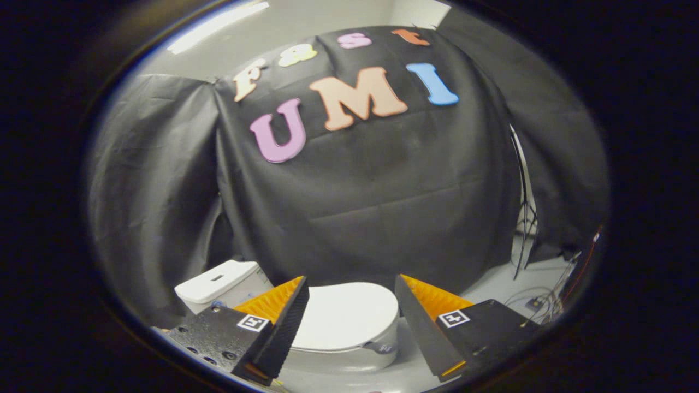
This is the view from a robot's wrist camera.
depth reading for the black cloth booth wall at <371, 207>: 0.568 m
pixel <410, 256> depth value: 0.569 m
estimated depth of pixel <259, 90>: 0.553 m
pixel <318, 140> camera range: 0.564 m
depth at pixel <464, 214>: 0.531 m
